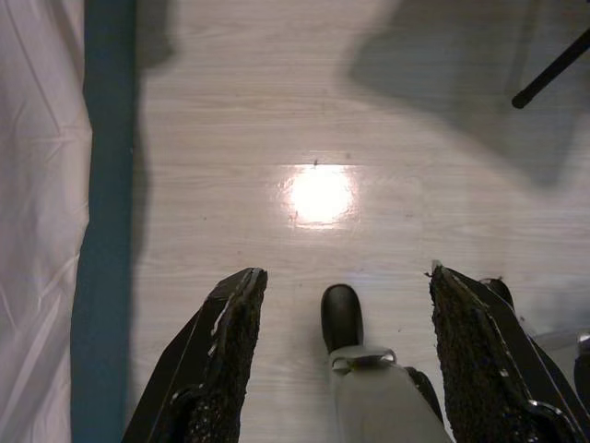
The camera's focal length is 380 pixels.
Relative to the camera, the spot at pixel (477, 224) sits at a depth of 0.64 meters.
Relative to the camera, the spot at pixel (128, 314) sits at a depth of 0.66 meters.
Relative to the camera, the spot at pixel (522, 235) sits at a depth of 0.63 meters.
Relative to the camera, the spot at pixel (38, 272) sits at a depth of 0.39 meters.
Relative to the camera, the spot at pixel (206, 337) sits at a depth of 0.08 meters.
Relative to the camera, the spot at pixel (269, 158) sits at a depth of 0.67 meters.
